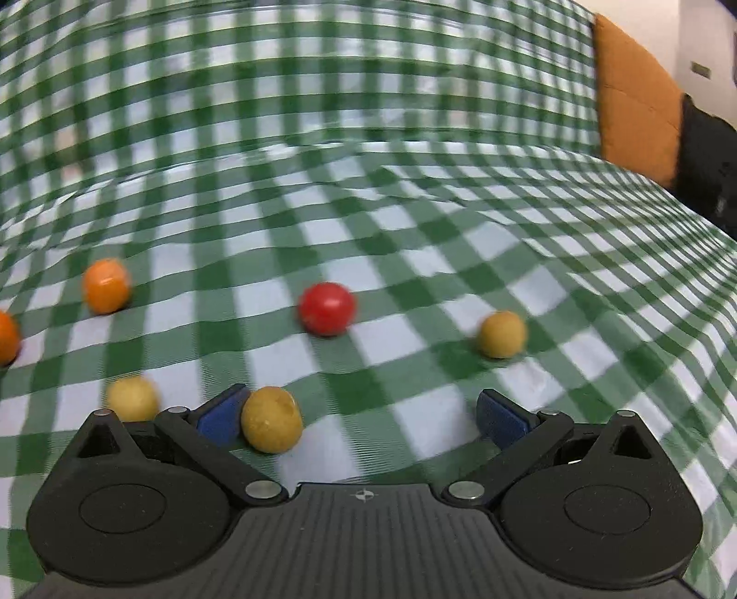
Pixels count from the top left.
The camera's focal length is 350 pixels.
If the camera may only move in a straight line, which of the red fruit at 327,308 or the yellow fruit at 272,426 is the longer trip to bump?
the red fruit

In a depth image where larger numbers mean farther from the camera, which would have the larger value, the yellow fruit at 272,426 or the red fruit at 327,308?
the red fruit

